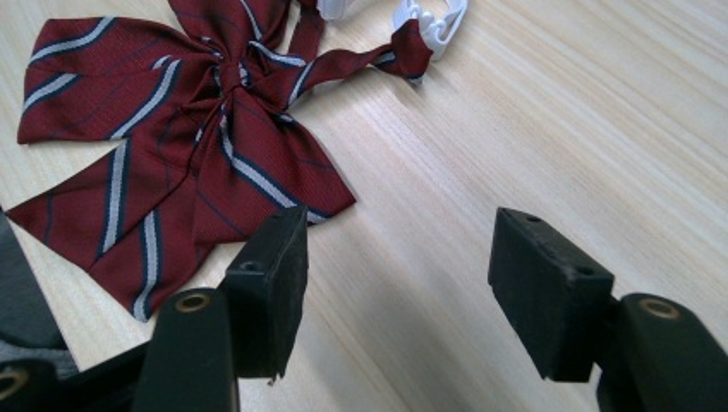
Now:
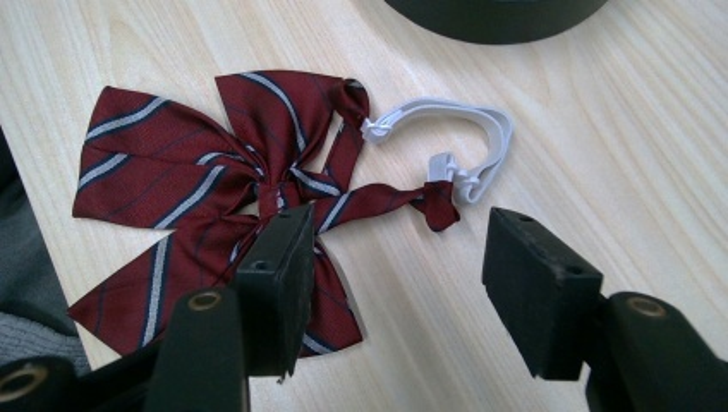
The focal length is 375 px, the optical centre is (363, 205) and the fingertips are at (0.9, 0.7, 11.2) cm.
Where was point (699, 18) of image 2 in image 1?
out of view
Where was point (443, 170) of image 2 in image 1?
[405, 12]
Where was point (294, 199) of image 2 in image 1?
[257, 72]
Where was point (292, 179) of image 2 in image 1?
[254, 55]
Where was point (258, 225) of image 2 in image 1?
[221, 102]
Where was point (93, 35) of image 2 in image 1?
out of view
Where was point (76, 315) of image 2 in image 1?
[19, 219]
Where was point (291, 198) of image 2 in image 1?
[254, 71]
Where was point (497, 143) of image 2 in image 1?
out of view
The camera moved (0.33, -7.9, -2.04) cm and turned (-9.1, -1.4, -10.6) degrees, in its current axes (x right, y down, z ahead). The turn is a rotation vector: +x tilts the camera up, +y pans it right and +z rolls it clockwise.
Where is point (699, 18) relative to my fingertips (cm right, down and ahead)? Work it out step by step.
Same point in image 1: out of view, so can't triangulate
Estimated depth ≈ 18.7 cm
Right of the camera ≈ 16.9 cm
Down from the camera ≈ -9.4 cm
Offset = (right, down, depth) - fingertips = (16.9, -9.4, 18.7) - (0.9, 0.7, 11.2) = (16.0, -10.1, 7.5) cm
Between the fingers? no
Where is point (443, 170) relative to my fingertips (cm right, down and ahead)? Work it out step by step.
Same point in image 1: (405, 12)
Lens distortion: small
Without the rotation = (405, 12) rotated by (9.1, 1.4, 10.6) degrees = (463, -58)
Disparity in y = -58 - 170 = -228 px
Pixels from centre = -58 - 205 = -263 px
Depth = (focal length · move down - pixels from centre · move ahead) / disparity = (375 · (-7.9) - (-263) · (-2.04)) / (-228) = (-2962.5 - 536.52) / (-228) = -3499.02 / (-228) = 15.3 cm
Right of the camera = (x - centre x) · depth / focal length = (443 - 363) · 15.3 / 375 = 3.3 cm
Down from the camera = (y - centre y) · depth / focal length = (170 - 205) · 15.3 / 375 = -1.4 cm
Offset = (right, down, depth) - fingertips = (3.3, -1.4, 15.3) - (0.9, 0.7, 11.2) = (2.4, -2.1, 4.1) cm
Between the fingers? no
